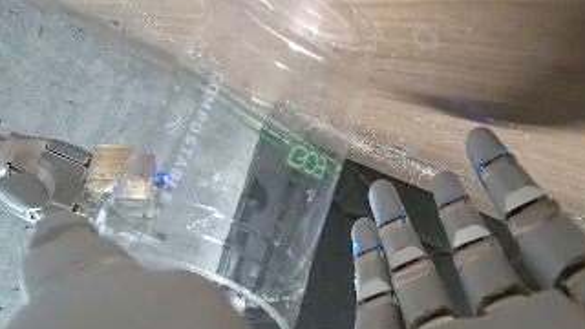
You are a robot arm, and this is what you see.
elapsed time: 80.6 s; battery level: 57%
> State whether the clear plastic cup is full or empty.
It looks empty.
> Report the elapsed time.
80.6 s
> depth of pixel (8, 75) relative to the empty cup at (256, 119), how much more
About 80.0 centimetres.
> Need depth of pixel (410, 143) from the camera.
About 33.9 centimetres.
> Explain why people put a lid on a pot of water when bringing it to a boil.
A lid traps heat, so the water boils sooner.
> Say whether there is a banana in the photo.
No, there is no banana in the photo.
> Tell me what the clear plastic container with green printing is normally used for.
It is normally used for holding cold drinks.
